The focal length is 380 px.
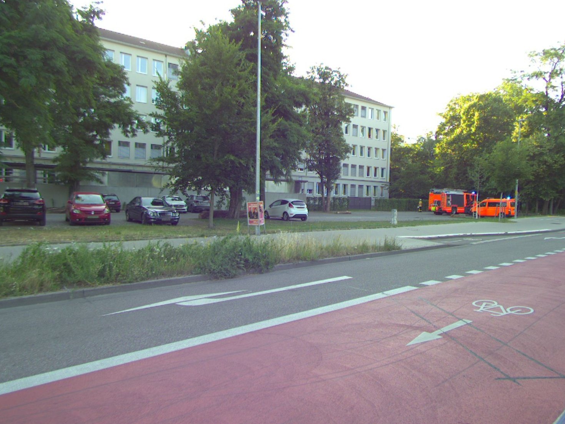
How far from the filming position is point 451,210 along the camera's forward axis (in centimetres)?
4754

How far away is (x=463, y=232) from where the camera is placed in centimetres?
1922

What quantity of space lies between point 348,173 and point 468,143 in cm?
1953

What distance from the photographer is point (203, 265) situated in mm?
8041

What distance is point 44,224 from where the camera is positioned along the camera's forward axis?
17.7 metres

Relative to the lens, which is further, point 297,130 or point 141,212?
point 297,130

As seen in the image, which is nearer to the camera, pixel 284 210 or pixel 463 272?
pixel 463 272

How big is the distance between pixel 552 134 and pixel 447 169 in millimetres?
24888

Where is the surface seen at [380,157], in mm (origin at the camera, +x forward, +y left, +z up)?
(66507, -17033, 9098)

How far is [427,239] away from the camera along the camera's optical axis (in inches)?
593

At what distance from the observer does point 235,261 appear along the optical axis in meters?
8.38

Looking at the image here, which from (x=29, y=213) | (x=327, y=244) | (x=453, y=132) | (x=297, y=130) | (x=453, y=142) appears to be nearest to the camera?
(x=327, y=244)

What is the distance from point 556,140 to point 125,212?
47211 mm

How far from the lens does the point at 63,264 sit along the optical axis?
6.88m

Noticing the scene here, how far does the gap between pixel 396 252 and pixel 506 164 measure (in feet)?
74.5

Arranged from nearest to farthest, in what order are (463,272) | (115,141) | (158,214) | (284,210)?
(463,272)
(158,214)
(284,210)
(115,141)

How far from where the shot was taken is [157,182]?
120 feet

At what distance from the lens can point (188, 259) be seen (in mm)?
8028

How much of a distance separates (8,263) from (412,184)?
62.9 meters

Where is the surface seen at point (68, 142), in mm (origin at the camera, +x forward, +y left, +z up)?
(30983, 17283, 5369)

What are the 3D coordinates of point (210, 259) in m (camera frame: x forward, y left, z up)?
(8.08, 1.52, -0.96)

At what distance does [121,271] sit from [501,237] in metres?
17.1

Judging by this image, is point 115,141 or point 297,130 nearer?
point 297,130
